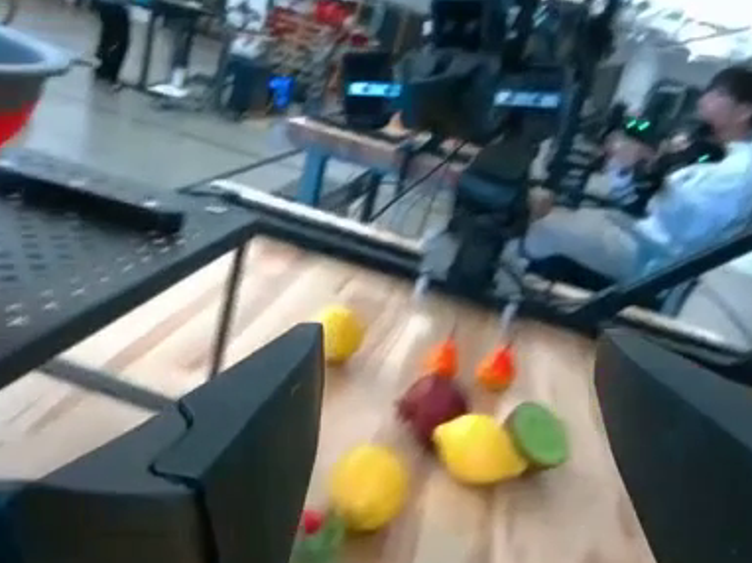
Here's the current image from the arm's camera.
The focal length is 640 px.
Query: If you set aside whichever of the small round orange-yellow fruit at <341, 325> and the round yellow toy lemon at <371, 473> is farther from the camera, is the small round orange-yellow fruit at <341, 325> what remains?
Options: yes | no
Result: no
Query: Applying a synthetic depth-of-field filter focused right near the lens, which would lose less detail, the round yellow toy lemon or the small round orange-yellow fruit at <341, 325>?
Options: the round yellow toy lemon | the small round orange-yellow fruit
Result: the round yellow toy lemon
Query: To get the small round orange-yellow fruit at <341, 325> farther from the gripper, should someone slide it left or right in the camera image?
Options: left | right
Result: left
Query: Would the small round orange-yellow fruit at <341, 325> survive a crop that discards everything to the left of the gripper?
Options: no | yes
Result: no
